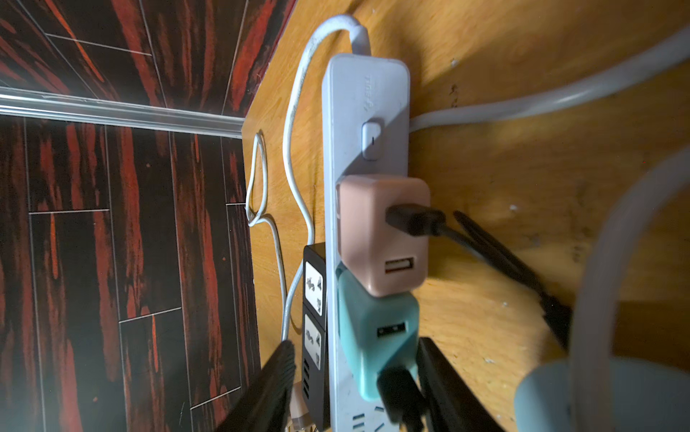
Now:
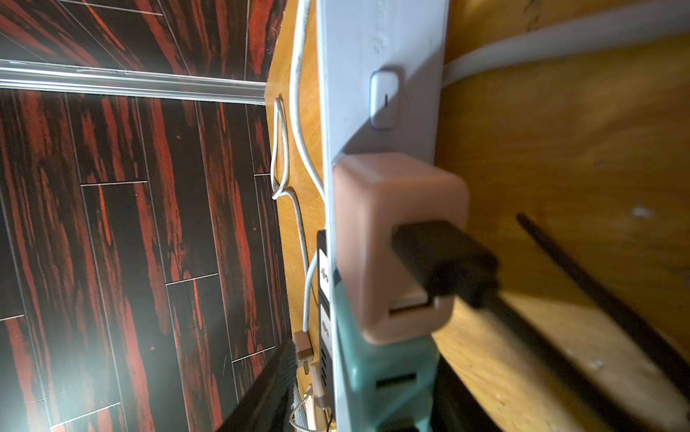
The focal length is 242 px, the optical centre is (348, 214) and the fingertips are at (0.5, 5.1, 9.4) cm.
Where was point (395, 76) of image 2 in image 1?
[378, 125]
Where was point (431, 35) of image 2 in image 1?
[400, 101]
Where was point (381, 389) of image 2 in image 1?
[380, 338]
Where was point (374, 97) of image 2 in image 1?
[364, 139]
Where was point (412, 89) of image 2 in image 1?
[389, 133]
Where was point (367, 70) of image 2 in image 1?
[360, 121]
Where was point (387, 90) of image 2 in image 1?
[373, 134]
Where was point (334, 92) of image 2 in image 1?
[337, 135]
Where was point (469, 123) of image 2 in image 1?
[422, 158]
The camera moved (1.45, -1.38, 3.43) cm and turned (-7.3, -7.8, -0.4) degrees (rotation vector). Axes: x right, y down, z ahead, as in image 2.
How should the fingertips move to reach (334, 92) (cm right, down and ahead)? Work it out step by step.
Match in image 1: (337, 135)
Lens distortion: small
Corrected for the turn = (337, 135) rotated by (7.3, 7.8, 0.4) degrees = (371, 99)
Parallax in x = 371 - 334 = 37 px
Pixels from centre = 371 - 348 = 23 px
Depth = (focal length * move right - pixels from centre * move ahead) / parallax = (242 * 1.45 - 23 * 3.43) / 37 = (350.9 - 78.89) / 37 = 272.01 / 37 = 7.4 cm
Right of the camera ~ -0.4 cm
Down from the camera ~ -3.4 cm
From the fingertips = (right, down, depth) - fingertips = (-0.4, -3.4, 7.4) - (0.5, 5.1, 9.4) = (-0.9, -8.5, -2.0) cm
Would closing now pinch that exact spot? no
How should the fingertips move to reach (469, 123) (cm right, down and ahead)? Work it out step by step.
Match in image 1: (422, 158)
Lens distortion: small
Corrected for the turn = (422, 158) rotated by (7.3, 7.8, 0.4) degrees = (464, 121)
Parallax in x = 464 - 469 = -5 px, too small to triangulate
Estimated depth ~ 9.2 cm
Right of the camera ~ 4.6 cm
Down from the camera ~ -3.2 cm
From the fingertips = (right, down, depth) - fingertips = (4.6, -3.2, 9.2) - (0.5, 5.1, 9.4) = (4.1, -8.3, -0.2) cm
Would closing now pinch that exact spot? no
